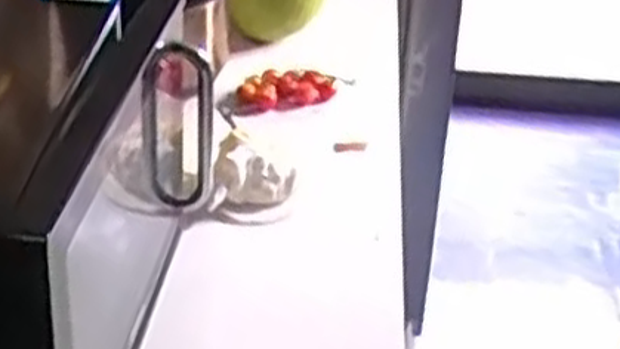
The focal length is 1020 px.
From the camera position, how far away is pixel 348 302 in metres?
1.01

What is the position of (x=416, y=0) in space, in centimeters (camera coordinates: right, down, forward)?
(17.0, -27.7, 162.6)

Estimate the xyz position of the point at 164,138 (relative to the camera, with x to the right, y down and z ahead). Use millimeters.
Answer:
(-149, -37, 1043)

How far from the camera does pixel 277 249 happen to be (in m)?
1.05

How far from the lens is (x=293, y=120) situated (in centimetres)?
122.3

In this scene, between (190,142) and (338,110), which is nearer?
(190,142)

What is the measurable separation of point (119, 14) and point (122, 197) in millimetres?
268

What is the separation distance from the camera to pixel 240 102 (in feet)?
4.11

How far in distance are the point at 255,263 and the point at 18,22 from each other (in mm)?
599

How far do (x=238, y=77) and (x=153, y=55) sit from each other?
1.636ft

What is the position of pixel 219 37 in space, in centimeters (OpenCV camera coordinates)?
(-11.1, -16.9, 125.4)

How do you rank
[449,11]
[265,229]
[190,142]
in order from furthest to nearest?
[449,11] → [265,229] → [190,142]

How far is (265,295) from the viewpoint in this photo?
1.01 meters

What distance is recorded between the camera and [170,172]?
1.00 meters

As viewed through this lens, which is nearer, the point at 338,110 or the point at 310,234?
the point at 310,234

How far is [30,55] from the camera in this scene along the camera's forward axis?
4.760ft

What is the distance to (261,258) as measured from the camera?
1041 mm

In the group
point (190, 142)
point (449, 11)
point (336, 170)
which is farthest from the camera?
point (449, 11)

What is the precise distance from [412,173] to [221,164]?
0.82 meters

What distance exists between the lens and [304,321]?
0.99m

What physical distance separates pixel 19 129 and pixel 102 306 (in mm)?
626

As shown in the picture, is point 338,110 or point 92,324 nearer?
point 92,324
